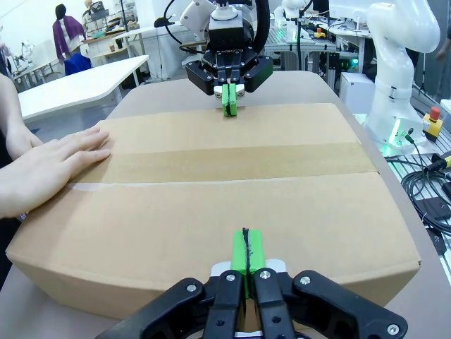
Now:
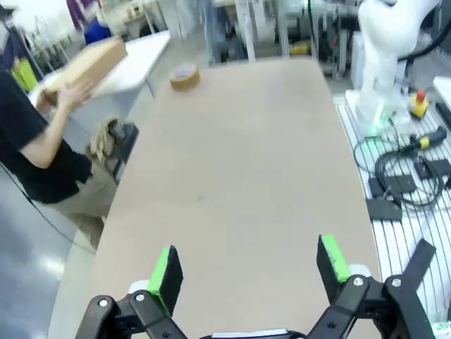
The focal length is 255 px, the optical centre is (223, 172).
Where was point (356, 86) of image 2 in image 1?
hidden
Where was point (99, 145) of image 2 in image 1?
hidden
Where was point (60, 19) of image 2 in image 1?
[45, 46]
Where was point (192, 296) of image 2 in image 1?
out of view
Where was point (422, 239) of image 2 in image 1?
out of view
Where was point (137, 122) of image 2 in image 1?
hidden
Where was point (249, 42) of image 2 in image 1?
hidden
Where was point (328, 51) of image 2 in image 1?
hidden
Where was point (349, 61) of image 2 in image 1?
hidden
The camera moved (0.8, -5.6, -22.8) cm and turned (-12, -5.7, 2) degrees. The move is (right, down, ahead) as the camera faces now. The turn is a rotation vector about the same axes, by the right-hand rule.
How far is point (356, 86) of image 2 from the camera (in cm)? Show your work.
In image 1: hidden, so can't triangulate
Depth ~ 201.9 cm
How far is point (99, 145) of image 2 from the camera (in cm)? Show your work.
In image 1: hidden, so can't triangulate
Depth ~ 148.9 cm
